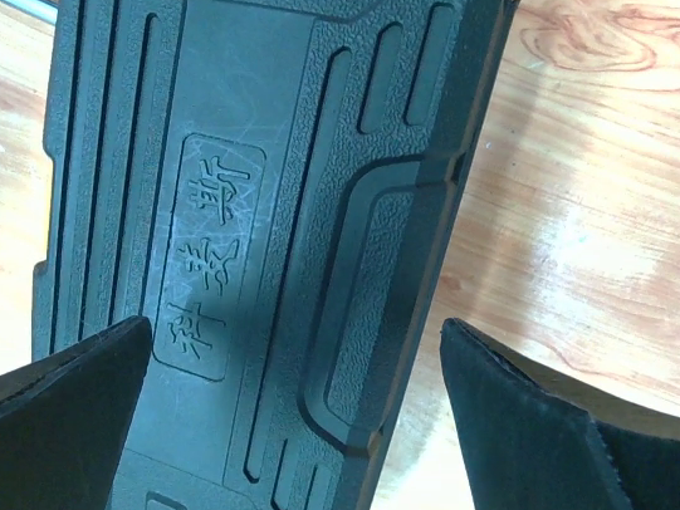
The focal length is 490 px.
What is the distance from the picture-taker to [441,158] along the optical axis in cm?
13.7

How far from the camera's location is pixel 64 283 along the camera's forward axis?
16.9 centimetres

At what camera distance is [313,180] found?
14.3 cm

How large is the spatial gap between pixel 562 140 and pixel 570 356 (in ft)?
0.281

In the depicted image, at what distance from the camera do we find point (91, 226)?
0.535ft

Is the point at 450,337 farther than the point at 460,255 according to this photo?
No

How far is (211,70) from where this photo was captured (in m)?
0.145

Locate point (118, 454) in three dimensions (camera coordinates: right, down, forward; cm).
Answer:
(-5.9, 5.3, 12.5)

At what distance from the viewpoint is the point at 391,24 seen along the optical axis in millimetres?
131

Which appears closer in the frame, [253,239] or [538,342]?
[253,239]

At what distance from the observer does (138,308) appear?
0.536 feet

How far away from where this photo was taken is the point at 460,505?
22.2 cm

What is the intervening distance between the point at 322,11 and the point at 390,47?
2.2 centimetres

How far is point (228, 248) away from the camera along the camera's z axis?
0.152 meters

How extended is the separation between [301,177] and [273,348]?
2.14 inches

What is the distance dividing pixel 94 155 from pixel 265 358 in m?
0.088

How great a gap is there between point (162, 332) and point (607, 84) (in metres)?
0.181

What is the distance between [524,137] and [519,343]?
83 millimetres

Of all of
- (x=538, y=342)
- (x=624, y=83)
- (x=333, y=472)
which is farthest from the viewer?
(x=538, y=342)

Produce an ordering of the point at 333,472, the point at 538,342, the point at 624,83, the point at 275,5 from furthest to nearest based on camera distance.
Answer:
1. the point at 538,342
2. the point at 624,83
3. the point at 333,472
4. the point at 275,5

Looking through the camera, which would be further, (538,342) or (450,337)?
(538,342)

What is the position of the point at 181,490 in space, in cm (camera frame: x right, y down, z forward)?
(-5.8, 8.6, 17.3)

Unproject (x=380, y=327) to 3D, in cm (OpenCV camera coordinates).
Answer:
(1.2, 2.2, 14.6)
